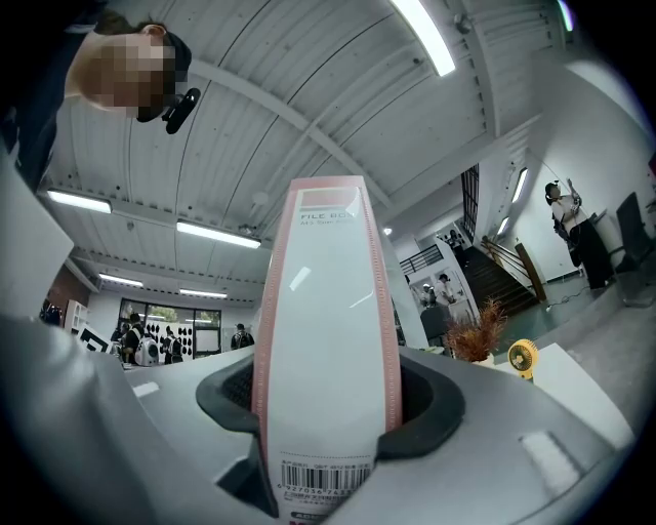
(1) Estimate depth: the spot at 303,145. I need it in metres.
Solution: The spot at 303,145 sits about 1.421 m away.
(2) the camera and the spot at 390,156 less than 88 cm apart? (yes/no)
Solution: no
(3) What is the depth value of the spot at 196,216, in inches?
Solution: Somewhere near 71.9 in.
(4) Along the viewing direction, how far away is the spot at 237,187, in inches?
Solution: The camera is 65.5 in from the spot at 237,187.
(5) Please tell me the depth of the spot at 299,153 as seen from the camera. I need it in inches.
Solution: Around 58.8 in.
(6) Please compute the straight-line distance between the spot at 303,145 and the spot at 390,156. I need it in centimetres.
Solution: It's about 108.8 cm.
